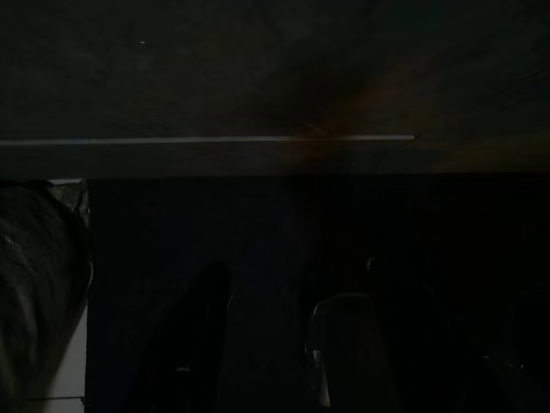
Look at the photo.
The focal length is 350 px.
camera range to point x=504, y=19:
13.8 centimetres.
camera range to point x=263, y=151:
40.6 centimetres.
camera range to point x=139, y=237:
61.9 centimetres.
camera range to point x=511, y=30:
14.6 centimetres.
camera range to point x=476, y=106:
24.4 centimetres.
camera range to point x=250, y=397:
61.5 centimetres.
